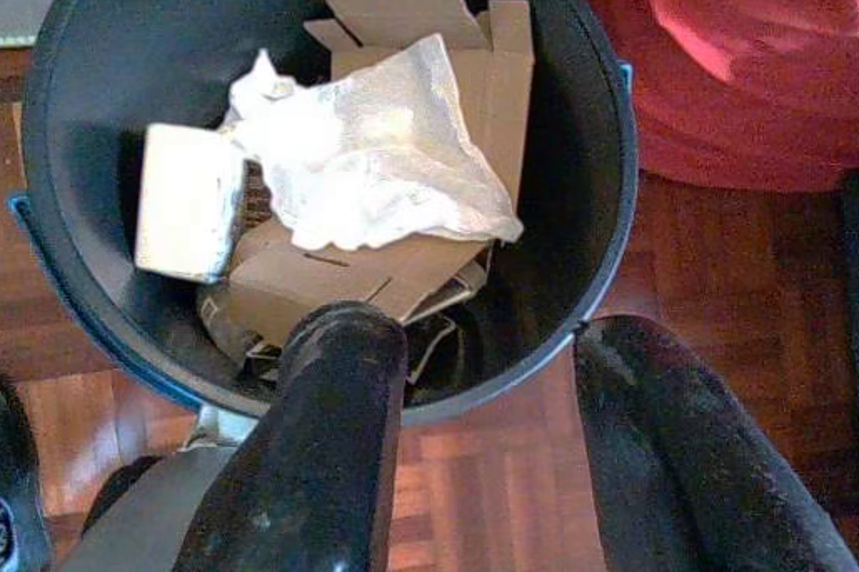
### What is the length of the small white box @ (190, 202) at its widest or tallest, whichever is longer?
Approximately 3.6 inches

### need width of the small white box @ (190, 202)
Approximately 2.4 inches

### Estimate how far the small white box @ (190, 202) lies from the crumpled white paper @ (374, 155) in the physical scene.
Approximately 5.0 inches

### Looking at this photo, what's the depth of the crumpled white paper @ (374, 155)?
Approximately 18.4 inches

